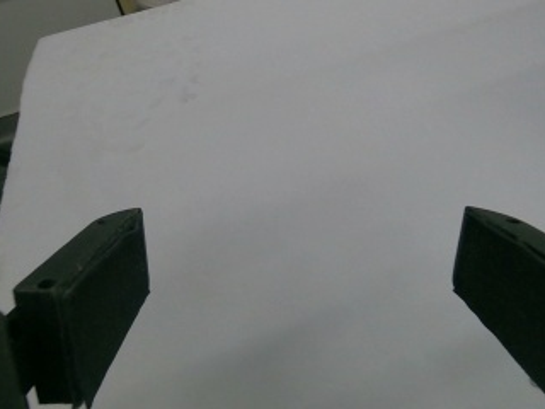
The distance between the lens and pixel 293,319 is 0.142 meters.
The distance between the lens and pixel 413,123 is 0.208 meters.
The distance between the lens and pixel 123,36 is 0.331 meters.
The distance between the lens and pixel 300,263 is 0.159 meters.
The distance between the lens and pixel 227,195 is 0.189 meters.
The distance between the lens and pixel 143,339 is 0.143 meters.
